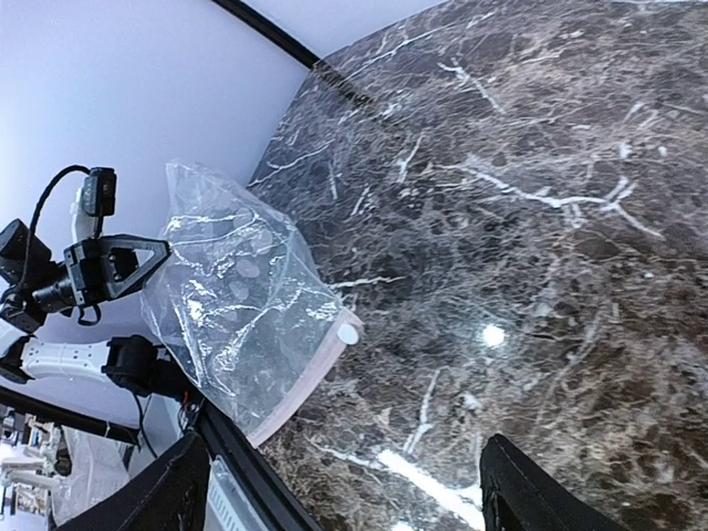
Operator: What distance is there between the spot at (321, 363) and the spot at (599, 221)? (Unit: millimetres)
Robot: 230
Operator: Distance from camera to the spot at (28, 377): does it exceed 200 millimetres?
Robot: Yes
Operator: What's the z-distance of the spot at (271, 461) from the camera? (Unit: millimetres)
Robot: 373
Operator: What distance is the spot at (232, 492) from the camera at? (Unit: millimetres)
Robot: 397
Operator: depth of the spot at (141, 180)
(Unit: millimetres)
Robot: 699
